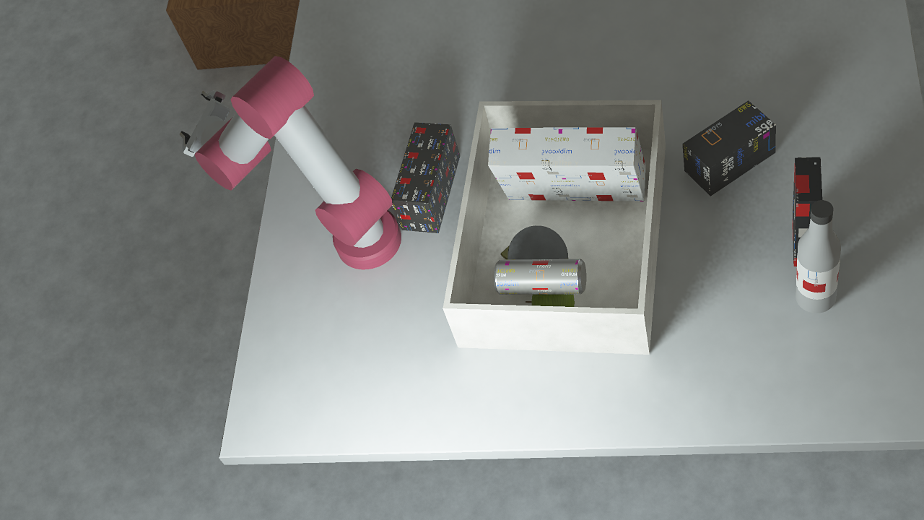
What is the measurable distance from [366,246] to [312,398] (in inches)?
10.64

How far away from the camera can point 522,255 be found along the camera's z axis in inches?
81.13

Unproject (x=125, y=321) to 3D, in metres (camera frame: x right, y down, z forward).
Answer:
(-0.871, 0.158, 3.362)

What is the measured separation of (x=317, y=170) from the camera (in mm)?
2018

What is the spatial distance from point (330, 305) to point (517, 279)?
1.159ft

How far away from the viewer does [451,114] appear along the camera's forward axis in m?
2.310

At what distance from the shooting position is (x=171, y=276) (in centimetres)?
341.4

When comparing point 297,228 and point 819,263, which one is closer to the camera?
point 819,263

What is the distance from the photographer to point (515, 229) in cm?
214.3

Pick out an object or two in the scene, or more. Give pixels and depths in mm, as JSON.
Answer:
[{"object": "bottle", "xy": [818, 261], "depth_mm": 1844}, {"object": "can", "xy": [540, 276], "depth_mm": 1941}]

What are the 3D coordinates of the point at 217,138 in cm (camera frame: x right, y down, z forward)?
(-40.0, -19.9, 212.2)

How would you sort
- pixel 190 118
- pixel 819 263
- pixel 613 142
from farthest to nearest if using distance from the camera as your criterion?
1. pixel 190 118
2. pixel 613 142
3. pixel 819 263

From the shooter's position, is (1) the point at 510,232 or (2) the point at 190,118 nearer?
(1) the point at 510,232

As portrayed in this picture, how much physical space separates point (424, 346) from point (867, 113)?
0.826 meters

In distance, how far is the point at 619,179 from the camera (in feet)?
6.655

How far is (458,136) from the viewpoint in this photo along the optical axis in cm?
227.9

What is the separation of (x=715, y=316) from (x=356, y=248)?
23.34 inches

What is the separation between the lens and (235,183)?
2.134 m
